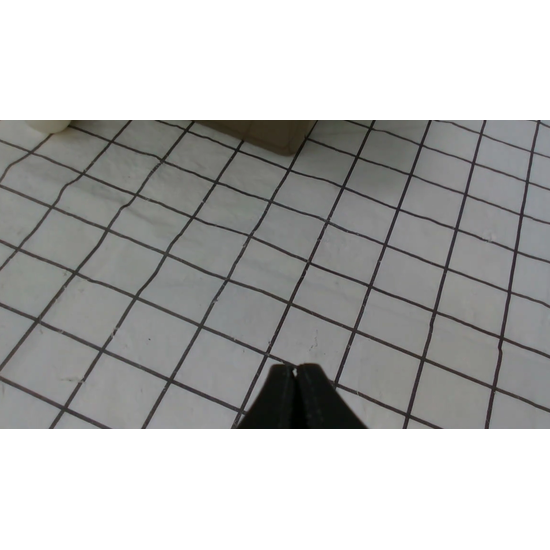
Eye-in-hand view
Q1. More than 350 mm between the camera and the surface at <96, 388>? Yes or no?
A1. No

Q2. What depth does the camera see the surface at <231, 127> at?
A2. 371 mm

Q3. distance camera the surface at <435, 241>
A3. 339 mm

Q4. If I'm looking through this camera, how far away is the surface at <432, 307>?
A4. 308 mm

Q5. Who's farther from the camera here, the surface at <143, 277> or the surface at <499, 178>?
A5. The surface at <499, 178>

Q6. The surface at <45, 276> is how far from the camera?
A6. 298 mm

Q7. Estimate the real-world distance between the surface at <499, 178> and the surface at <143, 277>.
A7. 310 mm

